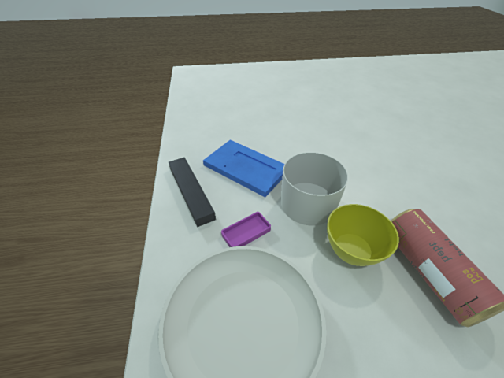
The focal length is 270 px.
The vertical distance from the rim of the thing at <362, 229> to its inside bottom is 0.043 metres.
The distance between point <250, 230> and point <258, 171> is 0.115 metres.
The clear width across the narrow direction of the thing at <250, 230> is 0.030 metres.
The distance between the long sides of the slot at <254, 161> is 0.015 metres.
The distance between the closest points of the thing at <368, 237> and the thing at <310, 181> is 0.008 metres.
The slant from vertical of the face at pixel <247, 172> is 90°.
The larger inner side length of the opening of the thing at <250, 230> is 0.061 metres.
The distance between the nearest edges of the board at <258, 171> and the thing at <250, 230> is 0.039 metres.
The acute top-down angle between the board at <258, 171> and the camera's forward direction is 55°.
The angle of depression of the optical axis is 46°.
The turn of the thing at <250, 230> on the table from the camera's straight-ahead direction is 56°.
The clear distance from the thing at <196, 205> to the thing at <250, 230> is 0.027 metres.
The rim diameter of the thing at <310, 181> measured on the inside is 0.087 metres.
